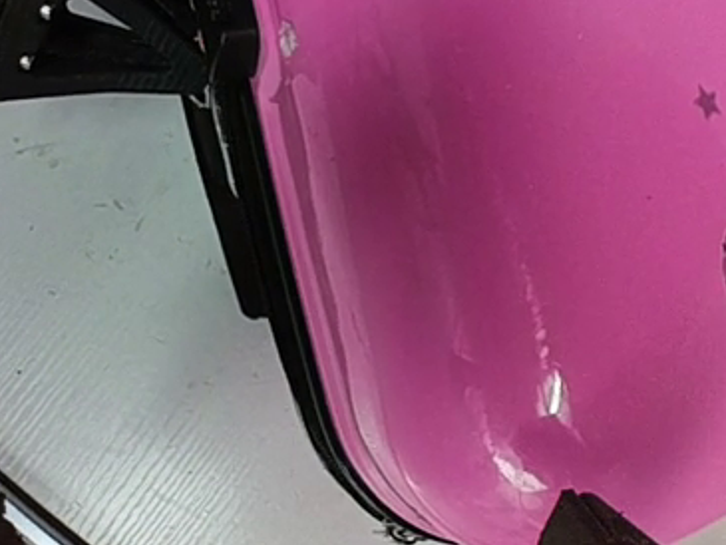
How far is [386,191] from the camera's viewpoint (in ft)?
0.485

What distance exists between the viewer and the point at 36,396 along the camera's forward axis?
1.039 ft

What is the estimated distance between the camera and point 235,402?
335mm

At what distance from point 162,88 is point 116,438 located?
18.6 cm

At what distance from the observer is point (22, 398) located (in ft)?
1.033

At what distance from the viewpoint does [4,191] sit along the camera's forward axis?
32.5 cm

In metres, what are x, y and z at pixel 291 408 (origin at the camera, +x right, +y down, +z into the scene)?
(-0.035, 0.069, 0.340)

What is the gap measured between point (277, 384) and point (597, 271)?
22.2cm

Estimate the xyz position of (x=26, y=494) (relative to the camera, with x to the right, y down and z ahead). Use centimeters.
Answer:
(-16.7, 11.7, 30.9)

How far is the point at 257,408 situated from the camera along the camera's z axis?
337 millimetres

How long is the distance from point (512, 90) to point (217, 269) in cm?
22.4

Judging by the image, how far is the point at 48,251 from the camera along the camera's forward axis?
1.070 feet

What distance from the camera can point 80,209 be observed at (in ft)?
1.088

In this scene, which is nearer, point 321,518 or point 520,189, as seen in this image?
point 520,189

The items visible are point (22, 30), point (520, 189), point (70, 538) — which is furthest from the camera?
point (70, 538)

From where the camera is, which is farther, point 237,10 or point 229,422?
point 229,422

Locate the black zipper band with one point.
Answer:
(257, 239)

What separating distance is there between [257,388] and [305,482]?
0.177 feet
